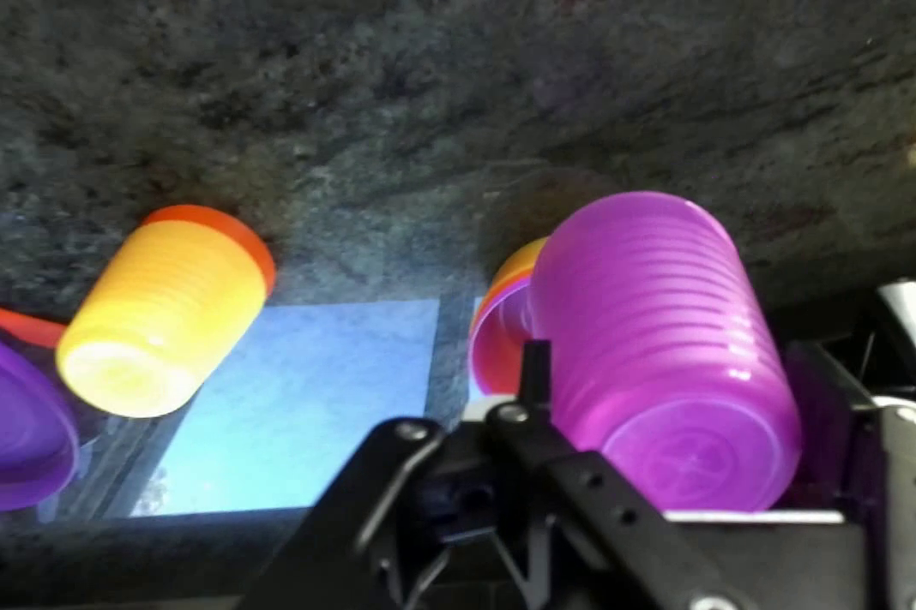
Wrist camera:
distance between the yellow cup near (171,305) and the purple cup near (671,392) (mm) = 262
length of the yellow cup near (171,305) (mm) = 117
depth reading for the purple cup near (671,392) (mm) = 139
